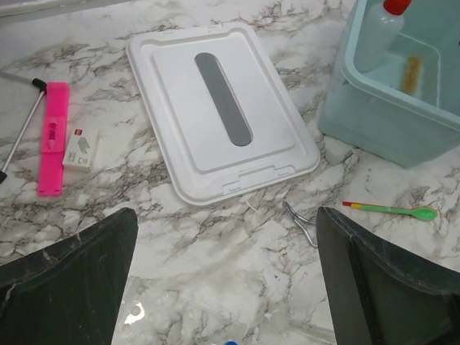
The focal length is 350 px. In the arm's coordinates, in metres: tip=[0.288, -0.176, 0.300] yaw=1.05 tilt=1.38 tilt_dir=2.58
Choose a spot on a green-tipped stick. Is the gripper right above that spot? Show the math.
Green-tipped stick: pixel (388, 209)
Spot straight below the gripper: (185, 309)
Offset right in the picture ≈ 0.276 m
Offset up in the picture ≈ 0.139 m
Picture right, in the arm's axes = (cos(yaw), sin(yaw)) = (cos(1.05), sin(1.05)) = (0.498, 0.867)
Picture up, in the arm's axes = (-sin(yaw), cos(yaw)) = (-0.867, 0.498)
Move = offset right × picture right + offset up × picture up = 0.276 × (0.498, 0.867) + 0.139 × (-0.867, 0.498) = (0.017, 0.309) m
New position = tip + move = (0.288, -0.176) + (0.017, 0.309) = (0.305, 0.133) m
Length of the move = √(0.017² + 0.309²) = 0.309 m
Lined up (within 0.02 m)? 0.309 ≥ 0.02, so no
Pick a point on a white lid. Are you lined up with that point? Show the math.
White lid: pixel (222, 127)
Spot straight below the gripper: (185, 309)
Offset right in the picture ≈ 0.033 m
Offset up in the picture ≈ 0.237 m
Picture right, in the arm's axes = (cos(yaw), sin(yaw)) = (cos(1.05), sin(1.05)) = (0.498, 0.867)
Picture up, in the arm's axes = (-sin(yaw), cos(yaw)) = (-0.867, 0.498)
Move = offset right × picture right + offset up × picture up = 0.033 × (0.498, 0.867) + 0.237 × (-0.867, 0.498) = (-0.189, 0.147) m
New position = tip + move = (0.288, -0.176) + (-0.189, 0.147) = (0.099, -0.029) m
Length of the move = √((-0.189)² + 0.147²) = 0.239 m
Lined up (within 0.02 m)? 0.239 ≥ 0.02, so no
